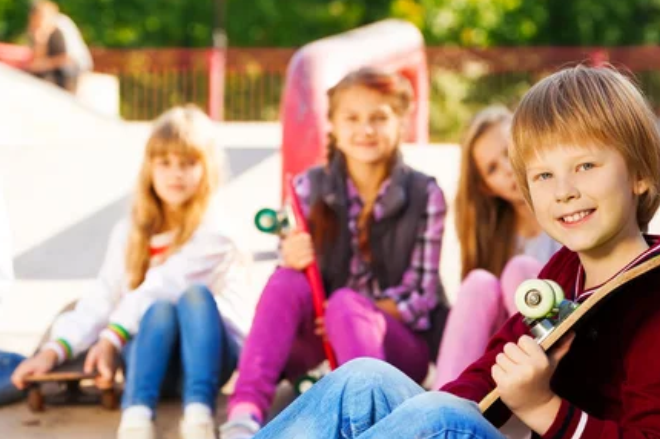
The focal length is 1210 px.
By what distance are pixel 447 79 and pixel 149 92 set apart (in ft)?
16.4

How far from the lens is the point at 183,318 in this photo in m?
3.74

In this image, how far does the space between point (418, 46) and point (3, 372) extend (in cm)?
381

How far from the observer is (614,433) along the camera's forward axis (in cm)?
191

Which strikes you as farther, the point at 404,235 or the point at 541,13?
the point at 541,13

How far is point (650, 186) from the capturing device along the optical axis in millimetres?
2119

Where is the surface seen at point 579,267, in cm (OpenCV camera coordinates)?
(46, 9, 222)

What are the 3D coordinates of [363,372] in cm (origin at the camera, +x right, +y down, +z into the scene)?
(6, 28, 222)

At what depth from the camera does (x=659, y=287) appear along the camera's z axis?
2.00 meters

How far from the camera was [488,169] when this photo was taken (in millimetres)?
3804

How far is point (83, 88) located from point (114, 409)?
9990mm

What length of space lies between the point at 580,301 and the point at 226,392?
240 centimetres

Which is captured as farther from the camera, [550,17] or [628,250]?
[550,17]

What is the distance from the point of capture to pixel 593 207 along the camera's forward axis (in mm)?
2093

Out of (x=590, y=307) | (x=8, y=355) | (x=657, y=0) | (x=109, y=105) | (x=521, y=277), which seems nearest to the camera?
(x=590, y=307)

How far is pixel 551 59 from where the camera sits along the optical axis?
17020 millimetres

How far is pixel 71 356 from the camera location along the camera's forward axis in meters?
3.98

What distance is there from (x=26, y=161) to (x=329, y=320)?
370 centimetres

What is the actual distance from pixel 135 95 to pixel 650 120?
48.6 feet

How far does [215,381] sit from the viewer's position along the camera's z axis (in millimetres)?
3706

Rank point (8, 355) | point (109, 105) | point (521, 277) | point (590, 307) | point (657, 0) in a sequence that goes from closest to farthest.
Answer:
point (590, 307)
point (521, 277)
point (8, 355)
point (109, 105)
point (657, 0)

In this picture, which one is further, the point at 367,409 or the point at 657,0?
the point at 657,0

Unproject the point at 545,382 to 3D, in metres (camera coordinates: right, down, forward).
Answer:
(0.35, 0.27, 1.97)
